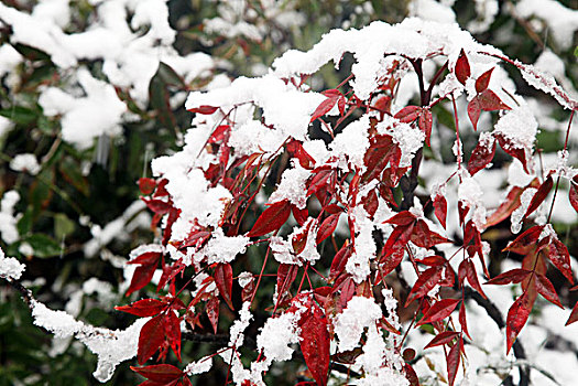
What's the distance from my viewpoint to the spot at (305, 323)?
A) 90.6 cm B) 33.3 cm C) 54.9 cm D) 20.2 cm
C)
What's the range from the camera to the red leaf seen at (516, 319)?
A) 56.8 cm B) 119.2 cm C) 525.8 cm D) 250.4 cm
A)
Does the camera see the spot at (222, 115) at a greater distance than the spot at (279, 212)?
A) No B) Yes
B)
Using depth, how far is the spot at (222, 115) from the red leaf seen at (516, 319)?
A) 30.6 cm B) 14.8 cm
A)
What's the z-distance of the spot at (294, 139) from the camera?
A) 40.8 cm B) 26.8 cm C) 94.7 cm D) 62.2 cm
D)
Calculate the distance from the spot at (294, 139) to the spot at (305, 323).
A) 7.9 cm B) 4.3 cm C) 14.5 cm
C)
